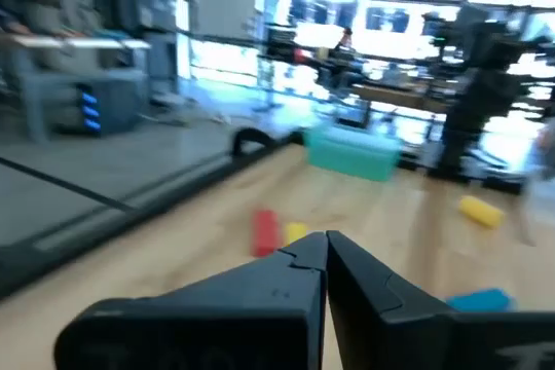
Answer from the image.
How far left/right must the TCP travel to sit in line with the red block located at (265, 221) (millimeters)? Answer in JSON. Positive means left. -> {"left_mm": 48}
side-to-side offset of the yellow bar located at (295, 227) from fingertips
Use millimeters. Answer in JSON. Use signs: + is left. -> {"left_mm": 8}
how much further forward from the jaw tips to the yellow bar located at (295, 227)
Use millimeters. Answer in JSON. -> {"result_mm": 300}
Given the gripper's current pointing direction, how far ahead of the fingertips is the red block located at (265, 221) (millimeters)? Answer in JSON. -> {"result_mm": 305}
